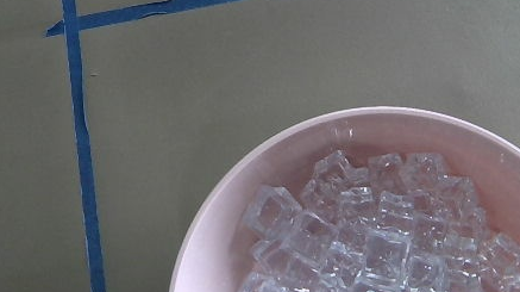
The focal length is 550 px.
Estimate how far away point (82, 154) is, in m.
0.373
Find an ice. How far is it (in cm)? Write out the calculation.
Pixel: (274, 207)
Endpoints: (254, 230), (286, 191)
Apparent span = sqrt((286 - 254)**2 + (230 - 191)**2) = 50 px
Actual span ~ 2.8 cm
Depth = focal length * actual span / apparent span = 550 * 2.8 / 50 = 30.8 cm
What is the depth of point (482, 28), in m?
0.349
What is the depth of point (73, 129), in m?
0.375
